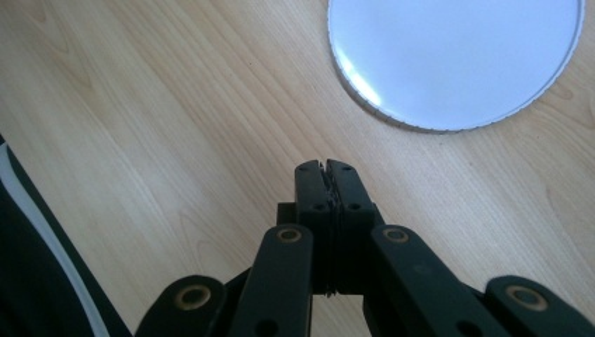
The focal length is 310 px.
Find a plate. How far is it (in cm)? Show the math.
Pixel: (455, 59)
Opposite edges: (337, 65), (566, 65)
Span in the image = 566 - 337 = 229 px
True span ≈ 15.2 cm
Depth = focal length · true span / span in the image = 310 · 15.2 / 229 = 20.6 cm
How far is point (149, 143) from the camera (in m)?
0.260
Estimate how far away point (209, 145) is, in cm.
25.2
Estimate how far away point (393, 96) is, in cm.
22.0
